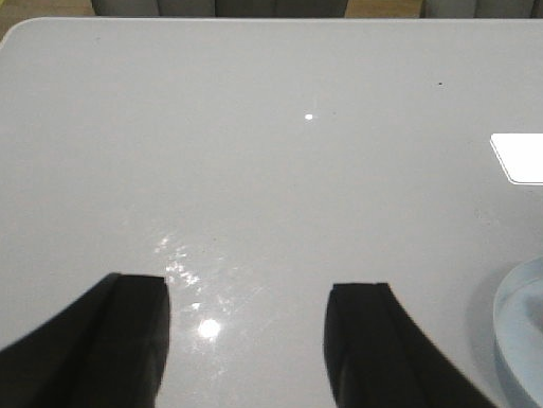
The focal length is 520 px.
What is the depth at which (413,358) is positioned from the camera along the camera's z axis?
89 mm

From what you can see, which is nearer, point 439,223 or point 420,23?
point 439,223

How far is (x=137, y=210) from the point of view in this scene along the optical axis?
535mm

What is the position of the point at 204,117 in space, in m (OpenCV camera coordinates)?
(-0.084, -0.109, 0.648)

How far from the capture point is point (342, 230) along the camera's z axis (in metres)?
0.527

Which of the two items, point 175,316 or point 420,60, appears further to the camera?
point 420,60

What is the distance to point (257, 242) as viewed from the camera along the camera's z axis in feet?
1.680

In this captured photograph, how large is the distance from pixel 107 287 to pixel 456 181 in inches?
20.96

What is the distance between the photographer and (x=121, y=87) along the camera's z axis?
686 mm

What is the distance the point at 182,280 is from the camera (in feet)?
1.566

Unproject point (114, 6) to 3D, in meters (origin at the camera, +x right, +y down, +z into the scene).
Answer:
(-0.284, -0.357, 0.932)

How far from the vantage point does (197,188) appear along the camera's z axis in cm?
56.1

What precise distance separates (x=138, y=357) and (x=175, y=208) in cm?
45.8

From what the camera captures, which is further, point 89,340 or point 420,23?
point 420,23

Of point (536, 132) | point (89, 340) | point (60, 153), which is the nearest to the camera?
point (89, 340)

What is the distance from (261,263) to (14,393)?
1.399ft

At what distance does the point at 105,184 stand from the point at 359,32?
0.467 m

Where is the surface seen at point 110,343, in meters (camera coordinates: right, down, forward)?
(-0.028, 0.025, 0.091)

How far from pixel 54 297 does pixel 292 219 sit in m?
0.237

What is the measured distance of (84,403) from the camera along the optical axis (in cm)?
7.9

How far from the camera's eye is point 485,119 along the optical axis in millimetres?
660

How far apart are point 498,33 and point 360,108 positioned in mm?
305

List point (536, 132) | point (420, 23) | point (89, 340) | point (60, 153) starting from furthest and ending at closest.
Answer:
point (420, 23) → point (536, 132) → point (60, 153) → point (89, 340)
